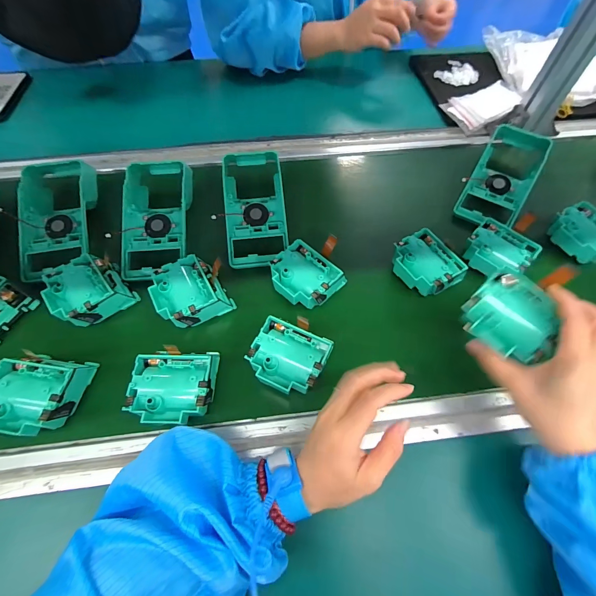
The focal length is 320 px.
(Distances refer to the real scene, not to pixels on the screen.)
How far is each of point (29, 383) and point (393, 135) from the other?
0.614 metres

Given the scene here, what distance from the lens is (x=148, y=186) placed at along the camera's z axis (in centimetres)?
48.1

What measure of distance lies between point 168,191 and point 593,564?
24.46 inches

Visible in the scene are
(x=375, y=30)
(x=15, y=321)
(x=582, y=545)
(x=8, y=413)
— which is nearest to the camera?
(x=582, y=545)

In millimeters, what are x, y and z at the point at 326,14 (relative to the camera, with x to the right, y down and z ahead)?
(59, -576, 647)

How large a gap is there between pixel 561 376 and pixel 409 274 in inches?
6.94

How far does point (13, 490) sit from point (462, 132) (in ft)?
2.557

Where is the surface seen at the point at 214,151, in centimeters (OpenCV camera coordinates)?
(-13.9, -24.2, 52.5)

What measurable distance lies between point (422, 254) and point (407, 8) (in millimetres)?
483

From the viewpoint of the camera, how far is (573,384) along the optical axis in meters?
0.241

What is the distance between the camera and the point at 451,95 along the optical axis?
0.597m

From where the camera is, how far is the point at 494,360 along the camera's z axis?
0.912ft

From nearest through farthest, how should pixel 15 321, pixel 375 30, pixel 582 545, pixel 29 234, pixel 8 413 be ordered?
pixel 582 545, pixel 8 413, pixel 15 321, pixel 29 234, pixel 375 30

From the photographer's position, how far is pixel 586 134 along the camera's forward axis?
1.837 feet

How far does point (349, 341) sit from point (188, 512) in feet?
0.808

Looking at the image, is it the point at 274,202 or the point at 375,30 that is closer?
the point at 274,202

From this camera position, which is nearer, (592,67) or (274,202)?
(274,202)

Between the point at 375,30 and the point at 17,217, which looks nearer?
the point at 17,217

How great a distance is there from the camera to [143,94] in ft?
2.227

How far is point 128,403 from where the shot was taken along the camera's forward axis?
0.981 feet

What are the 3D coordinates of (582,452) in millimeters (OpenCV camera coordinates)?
(211, 114, 236)

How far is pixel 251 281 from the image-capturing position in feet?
1.386

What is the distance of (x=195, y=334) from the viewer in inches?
15.17
